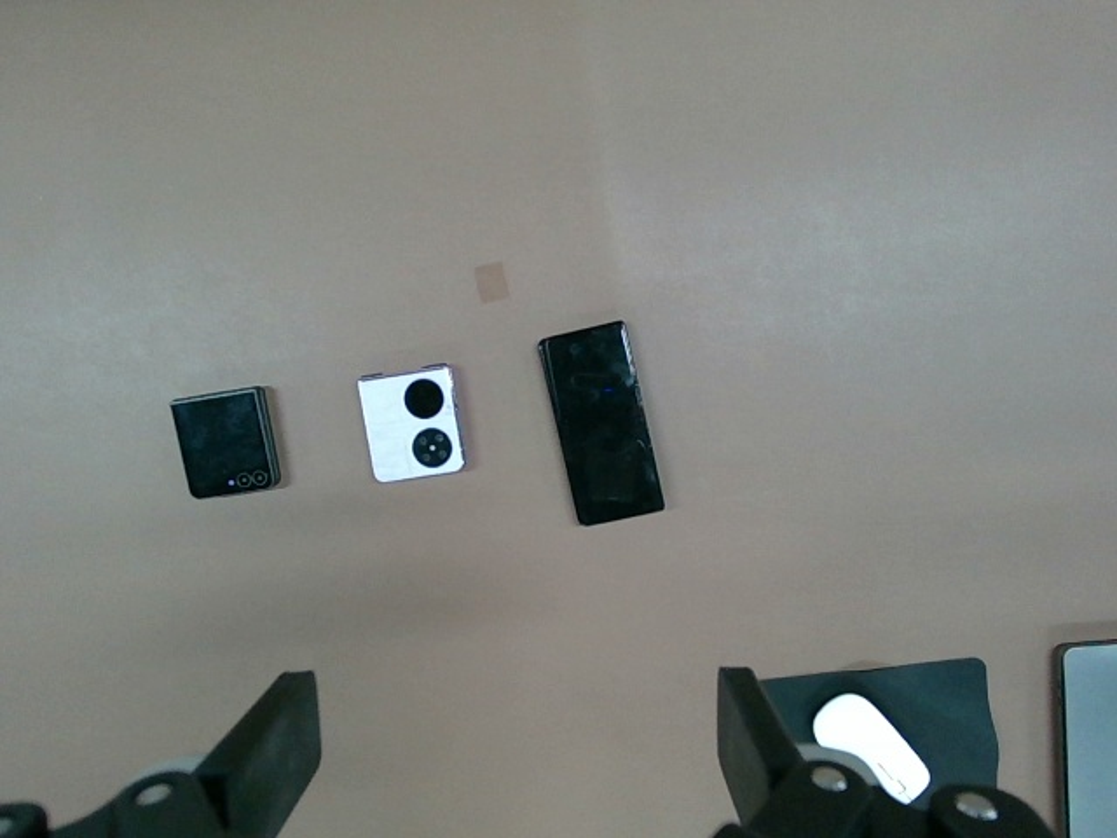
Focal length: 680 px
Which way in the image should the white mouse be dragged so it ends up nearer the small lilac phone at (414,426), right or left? left
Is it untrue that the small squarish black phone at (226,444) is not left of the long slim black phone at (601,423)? yes
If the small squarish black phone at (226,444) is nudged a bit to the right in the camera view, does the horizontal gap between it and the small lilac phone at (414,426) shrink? yes
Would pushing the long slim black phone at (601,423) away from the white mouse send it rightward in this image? no
